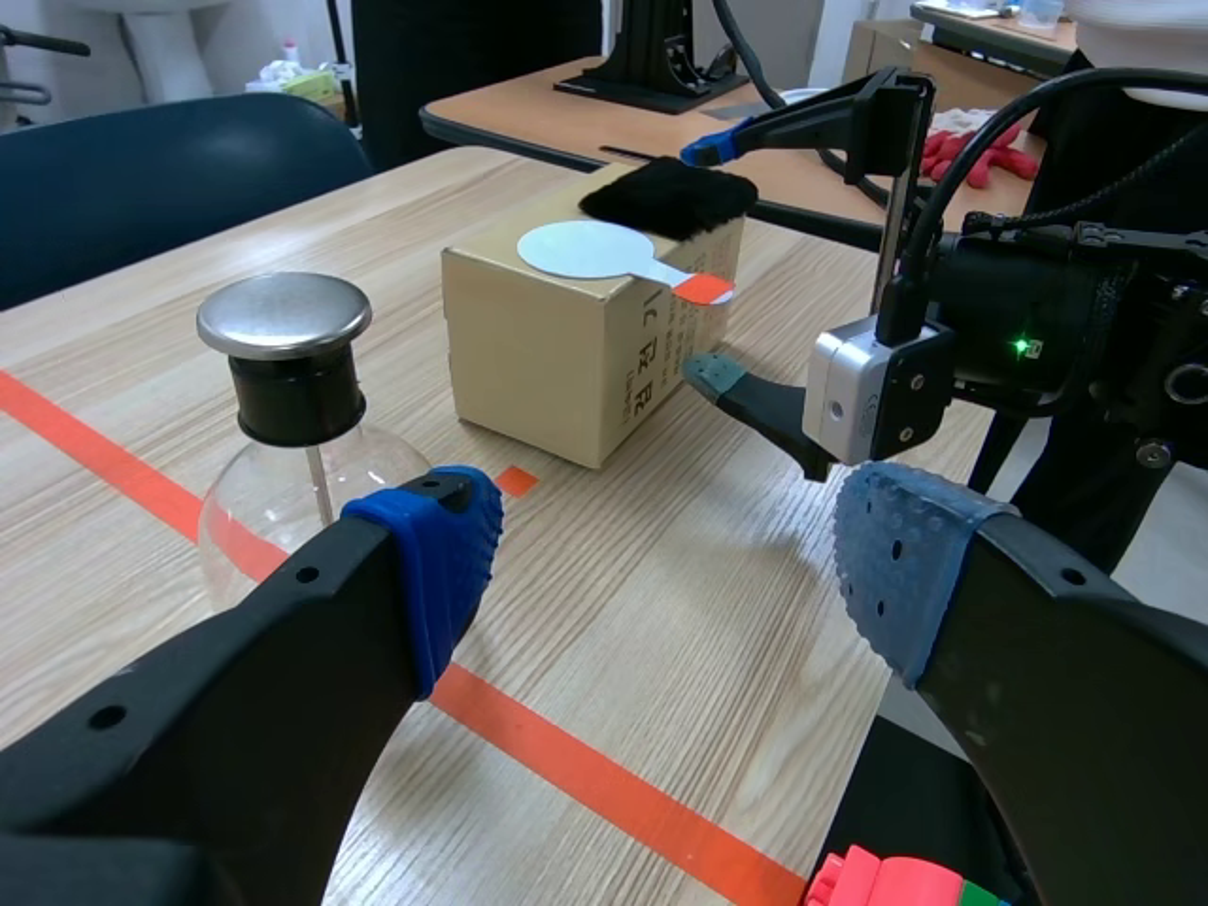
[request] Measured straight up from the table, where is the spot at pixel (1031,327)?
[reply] Approximately 14.4 cm
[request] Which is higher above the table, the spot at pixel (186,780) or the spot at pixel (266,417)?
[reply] The spot at pixel (186,780)
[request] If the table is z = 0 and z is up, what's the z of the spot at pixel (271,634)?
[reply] Approximately 20.1 cm
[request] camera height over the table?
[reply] Approximately 26.9 cm
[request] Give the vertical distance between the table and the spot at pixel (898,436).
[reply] Approximately 12.0 cm
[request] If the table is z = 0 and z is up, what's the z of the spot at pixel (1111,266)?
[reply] Approximately 16.6 cm
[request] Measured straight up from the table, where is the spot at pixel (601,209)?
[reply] Approximately 11.0 cm
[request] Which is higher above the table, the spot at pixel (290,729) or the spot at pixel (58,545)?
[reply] The spot at pixel (290,729)
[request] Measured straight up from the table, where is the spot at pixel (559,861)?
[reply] Approximately 0.0 cm
